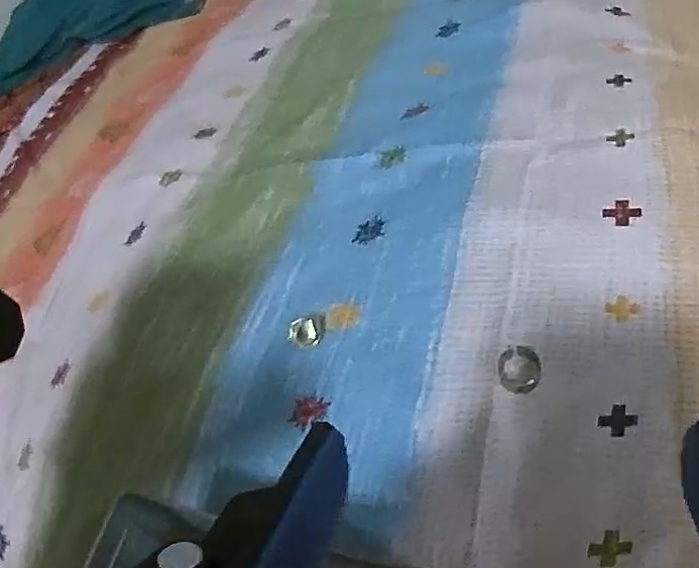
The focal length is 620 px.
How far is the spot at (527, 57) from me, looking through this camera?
42.2 cm.
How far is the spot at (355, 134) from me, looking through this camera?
43.0 cm.
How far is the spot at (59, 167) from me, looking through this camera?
59.1 cm.
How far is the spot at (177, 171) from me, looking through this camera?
48.0 cm.
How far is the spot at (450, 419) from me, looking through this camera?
26.3 cm.
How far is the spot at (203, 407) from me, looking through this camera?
31.5 cm.
